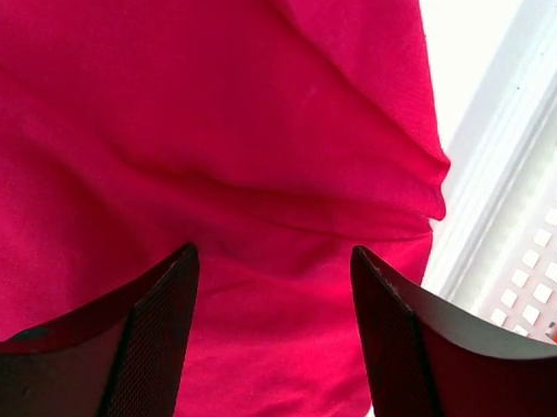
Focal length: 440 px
Q1. camera to pixel x=486, y=39 distance pls
(Unit: mm) Roughly is fine.
A1. Roughly 168 mm.

Q2. How much is the distance from pixel x=453, y=235 to pixel x=198, y=53 (mm)? Roughly is fine.
A2. roughly 143 mm

Q3. how far away is pixel x=453, y=235 from the camera in this shot
(Unit: mm) Roughly is fine.
A3. Its depth is about 203 mm.

Q4. In this image, which is closer: pixel x=408, y=55 or pixel x=183, y=21?
A4. Pixel x=183, y=21 is the nearer one.

Q5. Tell me the distance from the viewpoint to pixel x=191, y=204. (Unit: mm) Roughly is fine.
A5. Close to 146 mm.

